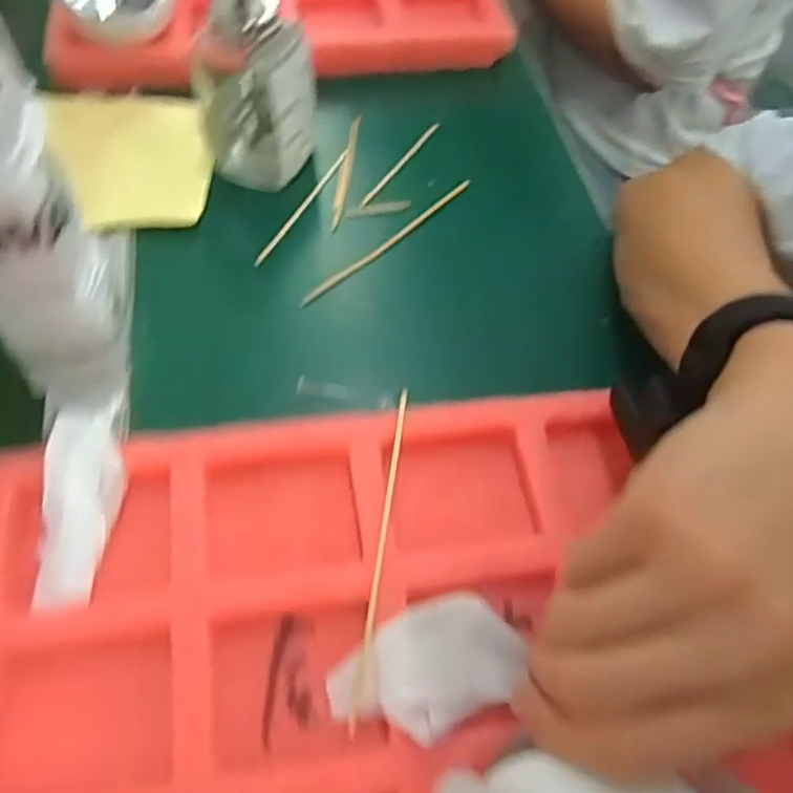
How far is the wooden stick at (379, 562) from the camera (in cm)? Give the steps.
Edges: (407, 391), (350, 738)
Real size: about 15.0 cm
Apparent size = sqrt((407 - 350)^2 + (738 - 391)^2) = 352 px
Focal length: about 660 px
Depth = focal length * real size / apparent size = 660 * 15.0 / 352 = 28.1 cm
